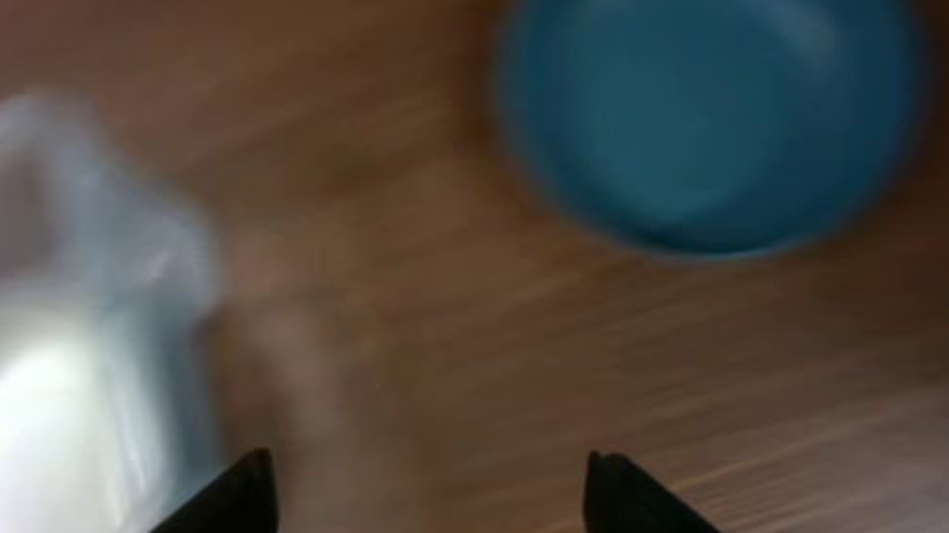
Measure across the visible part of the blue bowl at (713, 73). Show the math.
Physical size ≈ 23.7 cm
Edge pixels: (497, 84), (925, 84)
Size in the image = 925 − 497 = 428 px
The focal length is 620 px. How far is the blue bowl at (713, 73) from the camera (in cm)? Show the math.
Depth = focal length × physical size / size in the image = 620 × 23.7 / 428 = 34.3 cm
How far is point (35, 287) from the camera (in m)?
0.40
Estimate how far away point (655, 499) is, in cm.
7.4
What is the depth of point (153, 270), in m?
0.39
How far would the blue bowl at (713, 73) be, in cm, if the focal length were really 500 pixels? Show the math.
Depth = focal length × physical size / size in the image = 500 × 23.7 / 428 = 27.7 cm
